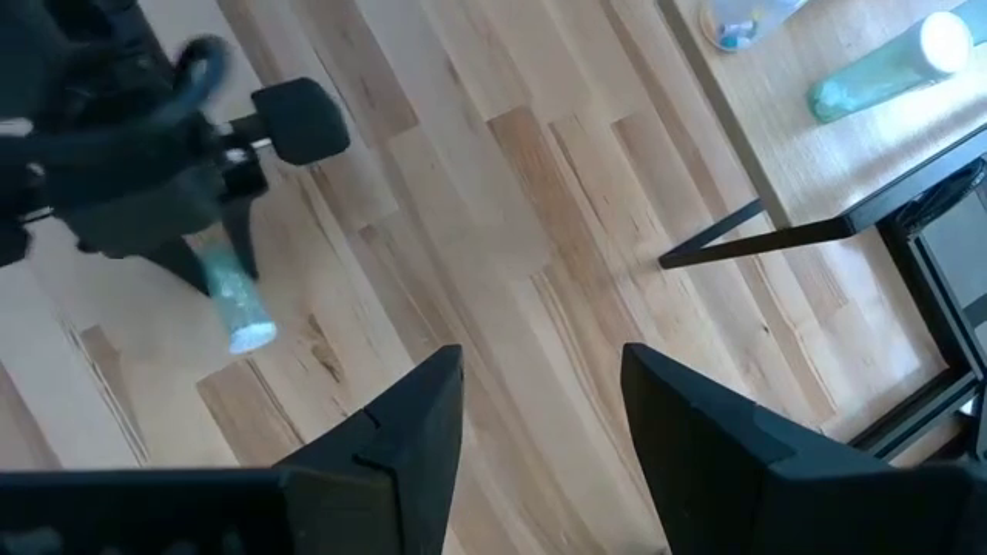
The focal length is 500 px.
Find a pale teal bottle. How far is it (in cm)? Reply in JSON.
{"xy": [922, 56], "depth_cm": 20.3}
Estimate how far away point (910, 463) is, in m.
0.420
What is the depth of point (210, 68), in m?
0.210
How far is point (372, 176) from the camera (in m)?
0.359
